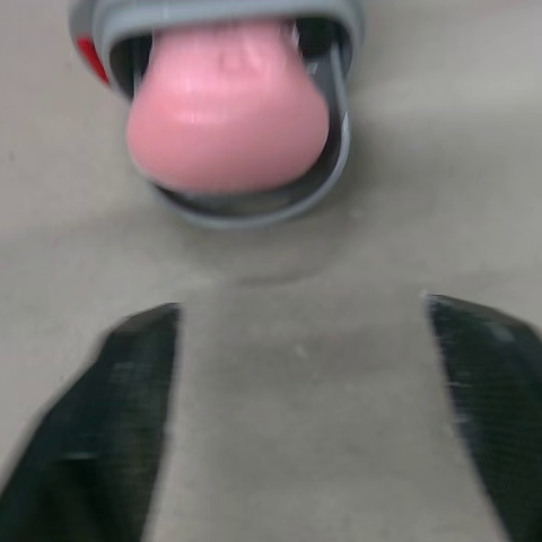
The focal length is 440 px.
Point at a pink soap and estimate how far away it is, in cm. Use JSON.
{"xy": [229, 117], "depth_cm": 8.9}
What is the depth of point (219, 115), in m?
0.089
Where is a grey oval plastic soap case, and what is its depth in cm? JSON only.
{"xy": [116, 27], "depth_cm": 9.0}
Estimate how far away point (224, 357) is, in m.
0.109
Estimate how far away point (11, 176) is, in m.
0.122
